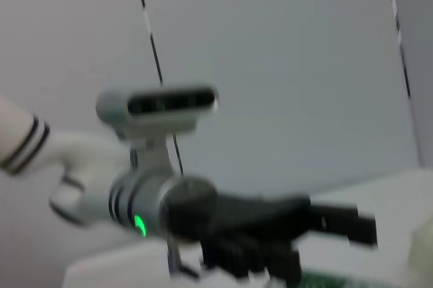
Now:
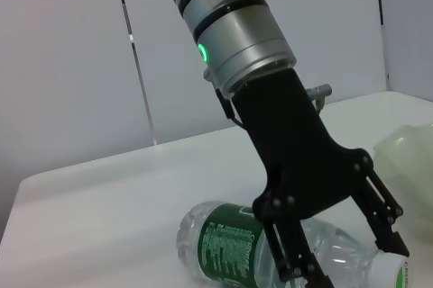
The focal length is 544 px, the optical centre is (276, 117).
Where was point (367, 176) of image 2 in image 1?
moved
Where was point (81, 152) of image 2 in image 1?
[123, 237]
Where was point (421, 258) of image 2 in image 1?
out of view
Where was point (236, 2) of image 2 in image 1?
moved
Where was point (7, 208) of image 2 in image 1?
out of view
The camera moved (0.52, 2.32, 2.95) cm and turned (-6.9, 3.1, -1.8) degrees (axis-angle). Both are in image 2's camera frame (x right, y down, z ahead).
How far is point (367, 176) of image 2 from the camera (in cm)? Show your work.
Match in image 1: it moved, so can't triangulate
Estimated depth ≈ 34.0 cm
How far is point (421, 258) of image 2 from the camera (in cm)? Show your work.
Match in image 1: out of view, so can't triangulate
Estimated depth ≈ 42.5 cm
